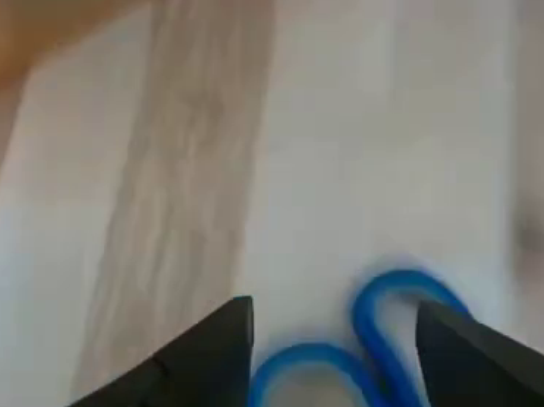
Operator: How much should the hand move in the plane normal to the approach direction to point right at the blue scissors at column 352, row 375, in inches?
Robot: 0.3 inches to the right, 1.3 inches down
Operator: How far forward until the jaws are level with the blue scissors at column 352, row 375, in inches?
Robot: 1.0 inches
